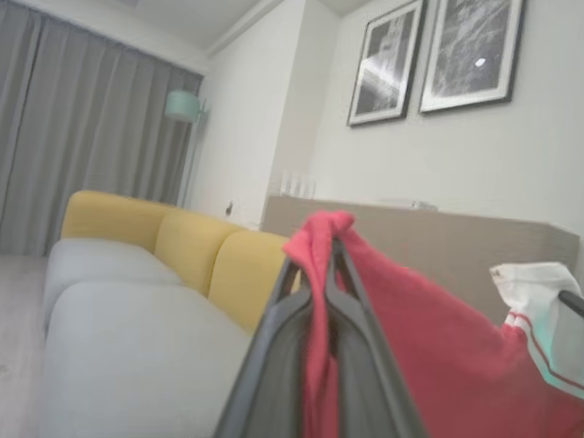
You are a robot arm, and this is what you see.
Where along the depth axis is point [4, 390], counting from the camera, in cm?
Along the camera's viewing axis, point [4, 390] is 121 centimetres out.

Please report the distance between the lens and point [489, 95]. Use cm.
The estimated depth of point [489, 95] from the camera is 131 centimetres.

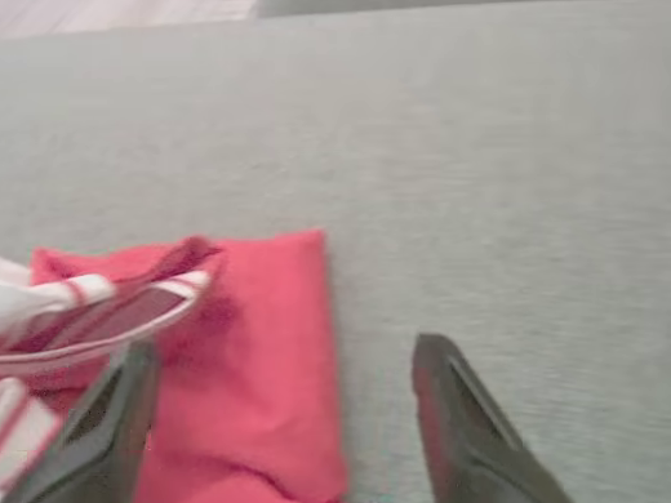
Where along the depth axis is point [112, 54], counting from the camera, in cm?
Along the camera's viewing axis, point [112, 54] is 44 centimetres out.

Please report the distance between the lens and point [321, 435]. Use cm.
The estimated depth of point [321, 435] from the camera is 20 centimetres.

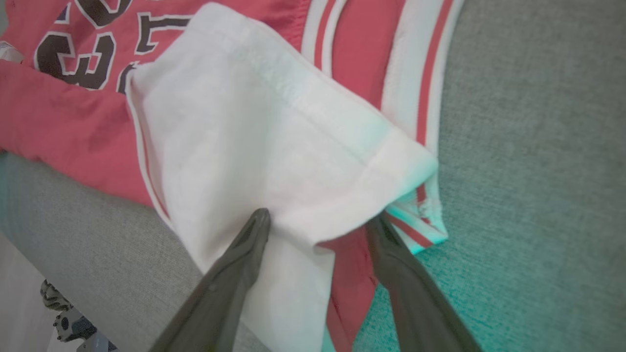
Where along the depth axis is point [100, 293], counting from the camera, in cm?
Along the camera's viewing axis, point [100, 293] is 16 centimetres out.

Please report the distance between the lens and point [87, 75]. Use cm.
The estimated depth of point [87, 75] from the camera is 16 centimetres.

